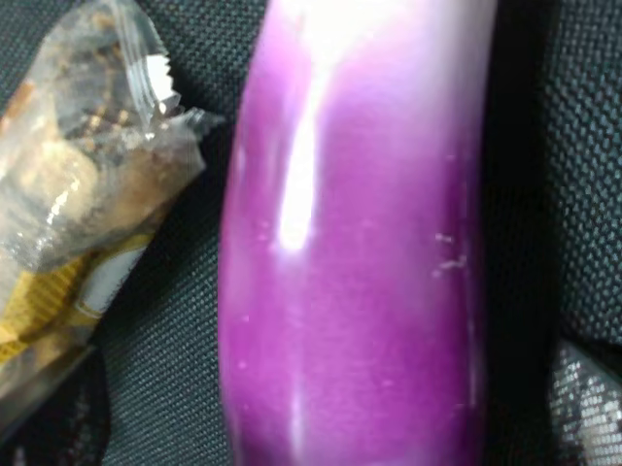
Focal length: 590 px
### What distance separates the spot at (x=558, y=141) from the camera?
11.0 cm

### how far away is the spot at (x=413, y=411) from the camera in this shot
9.2 cm

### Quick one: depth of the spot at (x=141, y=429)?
18.6 cm

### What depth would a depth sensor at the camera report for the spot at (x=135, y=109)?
12.1 cm

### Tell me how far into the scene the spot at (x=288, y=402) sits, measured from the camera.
9.5 cm

